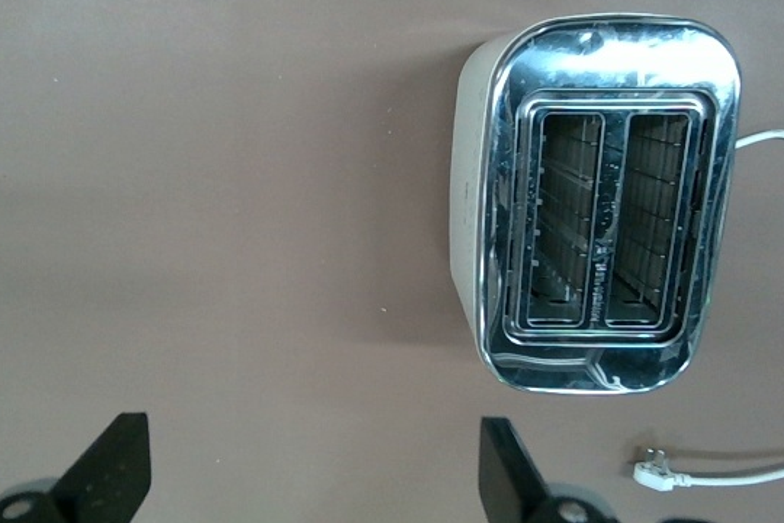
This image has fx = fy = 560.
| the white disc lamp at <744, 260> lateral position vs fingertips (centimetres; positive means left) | not in the image |
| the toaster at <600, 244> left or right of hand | right |
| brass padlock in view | no |
